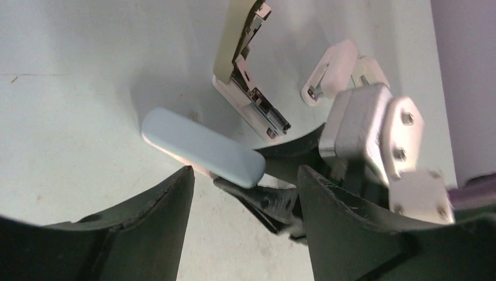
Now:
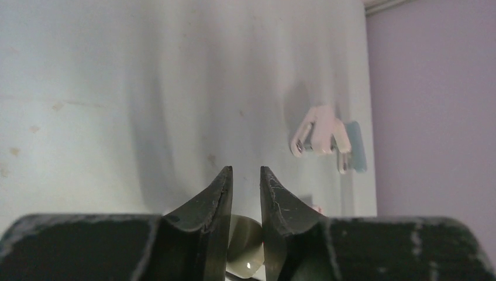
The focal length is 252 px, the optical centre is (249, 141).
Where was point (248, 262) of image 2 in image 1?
moved
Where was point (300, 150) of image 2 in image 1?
[314, 98]
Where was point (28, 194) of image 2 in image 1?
[1, 158]
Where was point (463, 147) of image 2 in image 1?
out of view
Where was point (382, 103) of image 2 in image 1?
[455, 28]
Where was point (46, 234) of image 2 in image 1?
on the gripper
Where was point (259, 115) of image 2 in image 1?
[252, 64]
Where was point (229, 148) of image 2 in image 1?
[215, 104]
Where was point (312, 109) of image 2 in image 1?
[329, 49]
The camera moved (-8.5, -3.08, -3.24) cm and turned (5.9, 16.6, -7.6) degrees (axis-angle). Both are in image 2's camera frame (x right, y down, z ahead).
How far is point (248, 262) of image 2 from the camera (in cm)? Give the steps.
Same point in image 1: it moved, so can't triangulate
Depth ≈ 12.9 cm
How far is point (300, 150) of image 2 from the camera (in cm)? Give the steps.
Same point in image 1: (314, 98)
Lens distortion: small
With the camera's turn undone = (314, 98) rotated by (-5.9, -16.6, 7.6) degrees = (243, 129)
Parallax in x = 243 − 300 = -57 px
Pixels from centre = 243 − 249 = -6 px
Depth = (focal length × move right − pixels from centre × move ahead) / parallax = (252 × (-8.5) − (-6) × (-3.24)) / (-57) = (-2142 − 19.44) / (-57) = -2161.44 / (-57) = 37.9 cm
